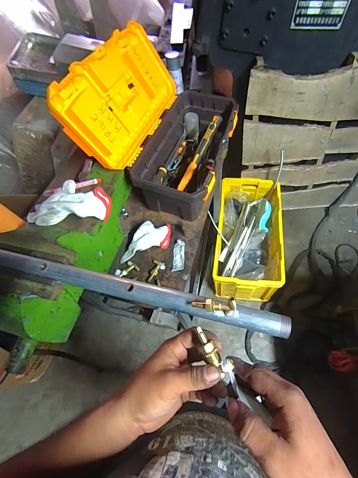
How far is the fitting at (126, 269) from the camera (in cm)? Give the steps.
Edge pixels: (114, 274), (137, 265)
Real size ≈ 6.8 cm
Size in the image = sqrt((137 - 114)^2 + (274 - 265)^2) = 25 px
Focal length ≈ 230 px
Distance from the camera = focal length * real size / size in the image = 230 * 6.8 / 25 = 62.6 cm
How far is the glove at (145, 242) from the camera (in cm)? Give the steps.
Edge pixels: (120, 258), (170, 241)
Real size ≈ 15.0 cm
Size in the image = sqrt((170 - 120)^2 + (258 - 241)^2) = 53 px
Distance from the camera = focal length * real size / size in the image = 230 * 15.0 / 53 = 65.1 cm
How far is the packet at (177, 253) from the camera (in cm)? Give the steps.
Edge pixels: (179, 238), (176, 271)
Real size ≈ 9.4 cm
Size in the image = sqrt((179 - 176)^2 + (271 - 238)^2) = 33 px
Distance from the camera = focal length * real size / size in the image = 230 * 9.4 / 33 = 65.5 cm
